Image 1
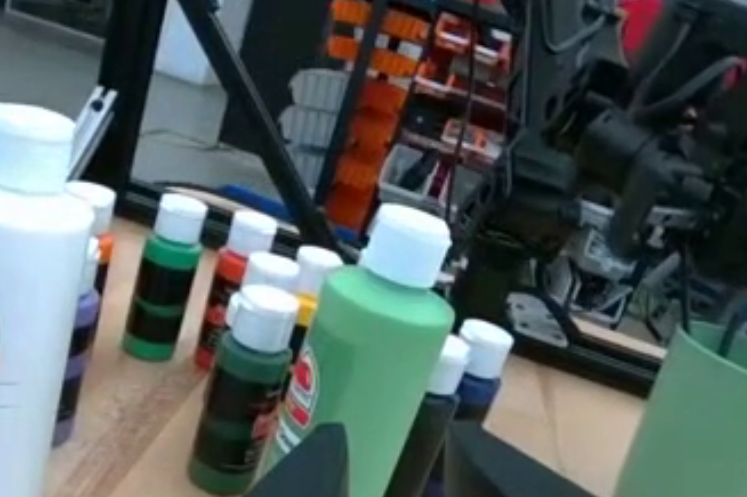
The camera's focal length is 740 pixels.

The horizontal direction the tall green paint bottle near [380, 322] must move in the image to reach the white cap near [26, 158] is left.
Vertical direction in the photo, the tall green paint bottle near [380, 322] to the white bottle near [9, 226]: up.
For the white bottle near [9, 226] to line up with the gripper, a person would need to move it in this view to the right.
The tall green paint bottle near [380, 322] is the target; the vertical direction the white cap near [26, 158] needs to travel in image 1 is down.
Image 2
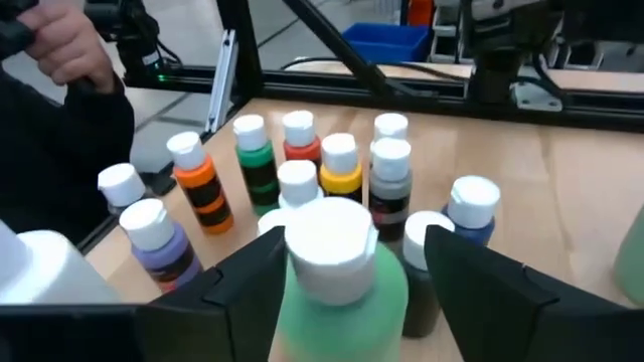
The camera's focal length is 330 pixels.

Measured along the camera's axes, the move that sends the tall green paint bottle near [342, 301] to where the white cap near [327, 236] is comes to 5 mm to the left, 20 mm up and 4 mm back.
